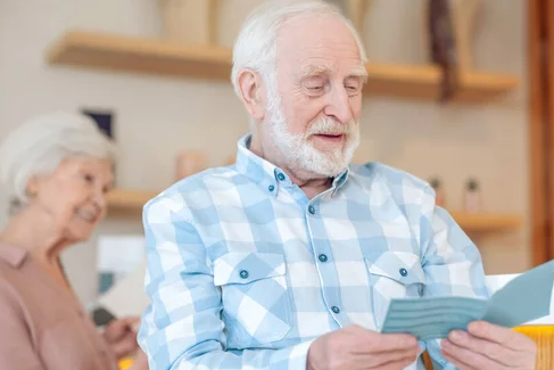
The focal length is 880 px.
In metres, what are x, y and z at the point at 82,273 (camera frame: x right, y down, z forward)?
(-0.69, 0.31, 3.12)

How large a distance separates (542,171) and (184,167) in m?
1.61

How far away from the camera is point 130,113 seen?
10.6 feet

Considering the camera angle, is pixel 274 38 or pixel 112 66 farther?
pixel 112 66

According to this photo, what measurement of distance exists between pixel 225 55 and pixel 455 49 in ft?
3.23

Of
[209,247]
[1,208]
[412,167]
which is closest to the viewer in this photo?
[209,247]

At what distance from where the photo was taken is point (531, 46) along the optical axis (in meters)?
3.84

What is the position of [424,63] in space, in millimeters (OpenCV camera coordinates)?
(610, -502, 3647)

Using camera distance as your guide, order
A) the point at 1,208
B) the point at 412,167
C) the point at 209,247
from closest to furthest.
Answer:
1. the point at 209,247
2. the point at 1,208
3. the point at 412,167

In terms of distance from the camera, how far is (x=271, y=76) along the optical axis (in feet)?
4.84

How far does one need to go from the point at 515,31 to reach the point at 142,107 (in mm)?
1724

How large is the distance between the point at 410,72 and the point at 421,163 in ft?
1.55

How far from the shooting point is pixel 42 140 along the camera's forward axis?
7.76ft

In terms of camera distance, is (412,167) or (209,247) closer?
(209,247)

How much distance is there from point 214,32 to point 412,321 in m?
2.38

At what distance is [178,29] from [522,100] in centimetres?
161

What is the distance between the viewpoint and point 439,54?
11.5 feet

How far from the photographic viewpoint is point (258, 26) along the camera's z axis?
4.87ft

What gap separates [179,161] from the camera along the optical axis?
3131mm

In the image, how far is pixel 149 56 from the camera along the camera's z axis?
9.96 feet

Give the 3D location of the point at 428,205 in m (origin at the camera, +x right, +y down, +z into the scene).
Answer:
(0.25, 0.03, 1.45)

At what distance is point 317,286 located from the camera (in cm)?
132

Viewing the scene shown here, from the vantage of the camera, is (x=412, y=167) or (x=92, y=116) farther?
(x=412, y=167)
